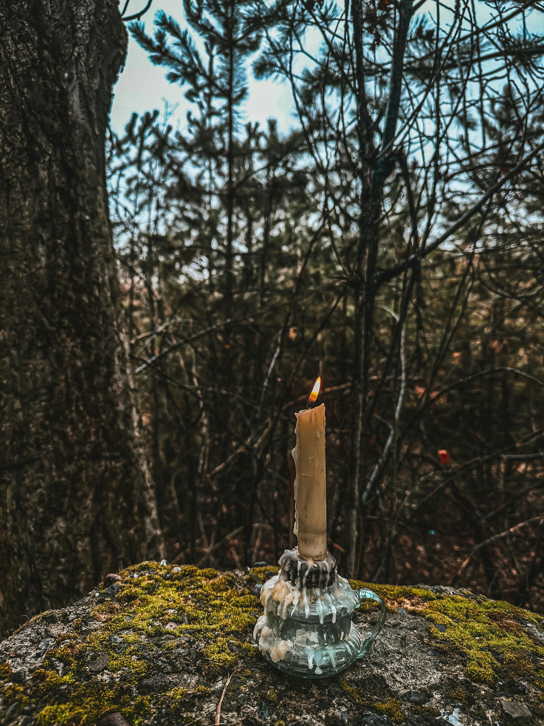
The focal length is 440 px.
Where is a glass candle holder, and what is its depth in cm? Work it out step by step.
Position in the image: (312, 618)
Endpoints: (283, 553), (336, 674)
Size in pixels = sqrt((336 - 283)^2 + (674 - 553)^2) = 132 px
Real size: about 9.1 cm
Distance = focal length * real size / size in pixels = 440 * 9.1 / 132 = 30.3 cm
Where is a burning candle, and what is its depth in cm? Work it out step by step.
Position in the image: (310, 481)
Endpoints: (310, 558), (318, 378)
Size in pixels = sqrt((318 - 310)^2 + (558 - 378)^2) = 180 px
Real size: about 12.6 cm
Distance = focal length * real size / size in pixels = 440 * 12.6 / 180 = 30.8 cm
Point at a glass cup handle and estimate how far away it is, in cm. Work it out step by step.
Position in the image: (378, 623)
Endpoints: (365, 655), (372, 591)
Size in pixels = sqrt((372 - 365)^2 + (655 - 591)^2) = 64 px
Real size: about 4.8 cm
Distance = focal length * real size / size in pixels = 440 * 4.8 / 64 = 33.0 cm
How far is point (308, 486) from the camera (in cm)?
30.8
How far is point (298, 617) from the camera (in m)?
0.300
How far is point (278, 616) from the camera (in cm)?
30.9
